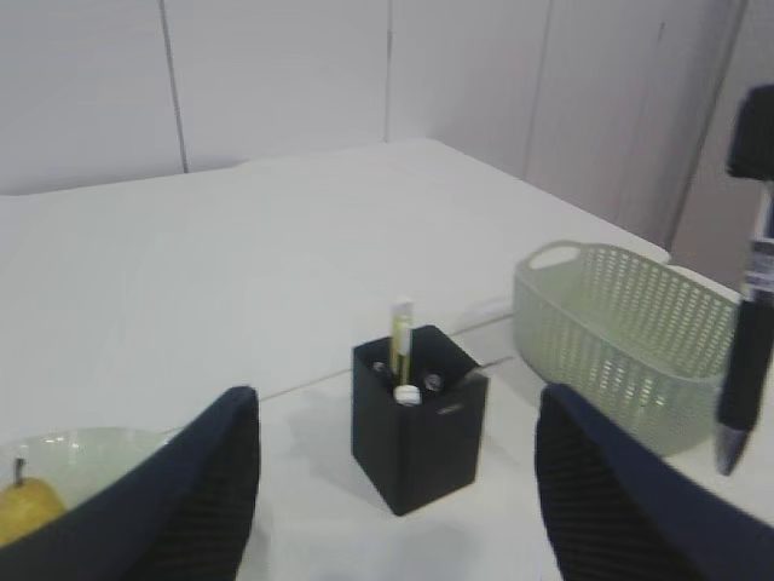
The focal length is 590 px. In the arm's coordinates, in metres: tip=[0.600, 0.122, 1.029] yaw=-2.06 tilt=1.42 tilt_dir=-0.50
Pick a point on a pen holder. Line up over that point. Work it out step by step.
Pen holder: at (417, 450)
Where the gripper would land: below the picture
Offset right in the picture ≈ 0.035 m
Offset up in the picture ≈ 0.201 m
Picture right, in the arm's axes = (cos(yaw), sin(yaw)) = (cos(-2.06), sin(-2.06)) = (-0.470, -0.883)
Picture up, in the arm's axes = (-sin(yaw), cos(yaw)) = (0.883, -0.470)
Move = offset right × picture right + offset up × picture up = 0.035 × (-0.470, -0.883) + 0.201 × (0.883, -0.470) = (0.161, -0.125) m
New position = tip + move = (0.600, 0.122) + (0.161, -0.125) = (0.761, -0.003) m
Length of the move = √(0.161² + (-0.125)²) = 0.204 m
Lined up already (within 0.02 m)? 0.204 ≥ 0.02, so no
